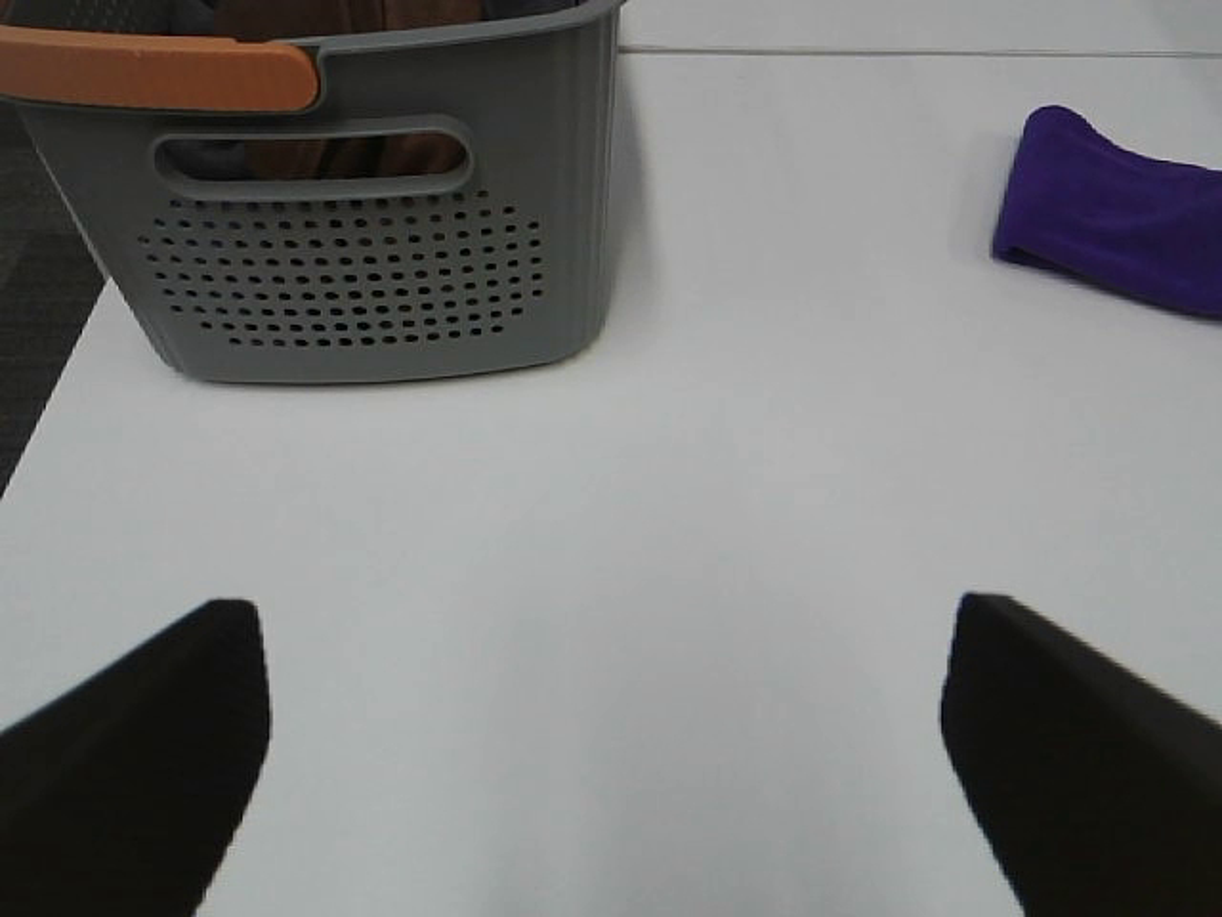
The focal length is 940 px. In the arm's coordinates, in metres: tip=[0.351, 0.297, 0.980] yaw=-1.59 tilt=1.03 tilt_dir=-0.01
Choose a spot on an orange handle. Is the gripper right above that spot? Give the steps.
Orange handle: pixel (48, 65)
Spot straight below the gripper: below the image
Gap right in the image ≈ -0.188 m
Gap up in the image ≈ 0.242 m
Image right, in the arm's axes = (cos(yaw), sin(yaw)) = (cos(-1.59), sin(-1.59)) = (-0.019, -1.000)
Image up, in the arm's axes = (-sin(yaw), cos(yaw)) = (1.000, -0.019)
Move = gap right * image right + gap up * image up = -0.188 * (-0.019, -1.000) + 0.242 * (1.000, -0.019) = (0.246, 0.183) m
New position = tip + move = (0.351, 0.297) + (0.246, 0.183) = (0.597, 0.480) m
Distance to move = sqrt(0.246^2 + 0.183^2) = 0.307 m
Lined up (within 0.02 m)? 0.307 >= 0.02, so no
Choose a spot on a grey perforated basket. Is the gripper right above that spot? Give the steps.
Grey perforated basket: pixel (461, 272)
Spot straight below the gripper: below the image
Gap right in the image ≈ -0.061 m
Gap up in the image ≈ 0.258 m
Image right, in the arm's axes = (cos(yaw), sin(yaw)) = (cos(-1.59), sin(-1.59)) = (-0.019, -1.000)
Image up, in the arm's axes = (-sin(yaw), cos(yaw)) = (1.000, -0.019)
Move = gap right * image right + gap up * image up = -0.061 * (-0.019, -1.000) + 0.258 * (1.000, -0.019) = (0.259, 0.056) m
New position = tip + move = (0.351, 0.297) + (0.259, 0.056) = (0.610, 0.353) m
Distance to move = sqrt(0.259^2 + 0.056^2) = 0.265 m
Lined up (within 0.02 m)? 0.265 >= 0.02, so no
